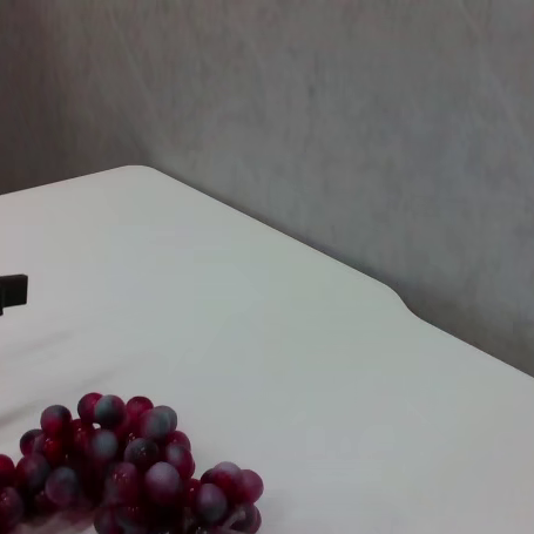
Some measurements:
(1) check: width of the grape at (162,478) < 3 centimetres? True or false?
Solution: True.
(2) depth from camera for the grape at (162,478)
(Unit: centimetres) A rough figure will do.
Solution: Estimated at 37 centimetres.
